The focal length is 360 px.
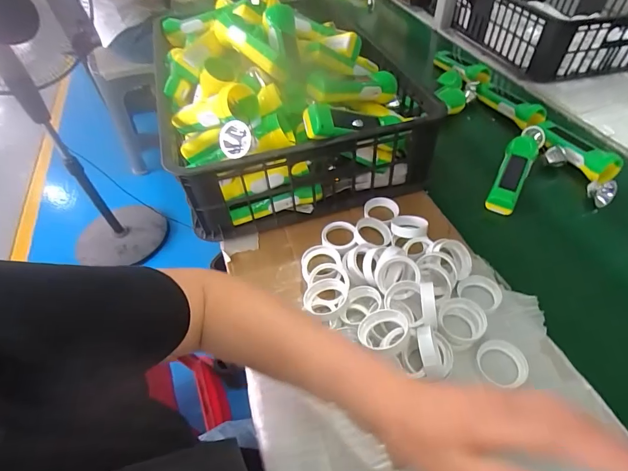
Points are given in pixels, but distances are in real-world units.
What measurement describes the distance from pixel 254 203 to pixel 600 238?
0.556 meters

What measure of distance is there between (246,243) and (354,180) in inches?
7.57

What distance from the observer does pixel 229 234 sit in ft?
1.798

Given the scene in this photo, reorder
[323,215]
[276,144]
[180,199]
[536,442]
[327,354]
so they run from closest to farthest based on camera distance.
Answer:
1. [536,442]
2. [327,354]
3. [276,144]
4. [323,215]
5. [180,199]

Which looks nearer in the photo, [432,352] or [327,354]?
[327,354]

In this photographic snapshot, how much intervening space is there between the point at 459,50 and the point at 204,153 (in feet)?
2.988

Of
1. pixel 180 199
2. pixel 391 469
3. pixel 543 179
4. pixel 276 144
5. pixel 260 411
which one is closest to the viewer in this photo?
pixel 391 469

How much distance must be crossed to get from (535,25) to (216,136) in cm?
77.9

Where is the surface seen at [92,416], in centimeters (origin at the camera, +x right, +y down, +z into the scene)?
(-12.3, 10.1, 20.9)

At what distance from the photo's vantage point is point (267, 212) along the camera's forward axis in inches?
21.60

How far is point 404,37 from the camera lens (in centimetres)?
124.3

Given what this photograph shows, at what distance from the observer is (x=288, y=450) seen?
1.174 feet

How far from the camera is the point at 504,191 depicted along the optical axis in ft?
1.798

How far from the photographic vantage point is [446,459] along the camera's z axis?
0.212m

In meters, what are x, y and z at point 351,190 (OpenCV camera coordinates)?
(0.062, -0.073, 0.577)

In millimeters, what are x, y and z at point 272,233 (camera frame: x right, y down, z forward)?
(-62, -2, 549)

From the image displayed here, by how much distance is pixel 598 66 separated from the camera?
0.831 meters

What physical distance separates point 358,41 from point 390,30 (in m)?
0.825

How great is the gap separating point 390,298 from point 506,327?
5.74 inches

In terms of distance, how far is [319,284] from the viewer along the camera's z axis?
1.452 feet

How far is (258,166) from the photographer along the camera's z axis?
47.2cm

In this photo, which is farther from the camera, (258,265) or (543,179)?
(543,179)

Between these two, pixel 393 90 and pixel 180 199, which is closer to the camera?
pixel 393 90
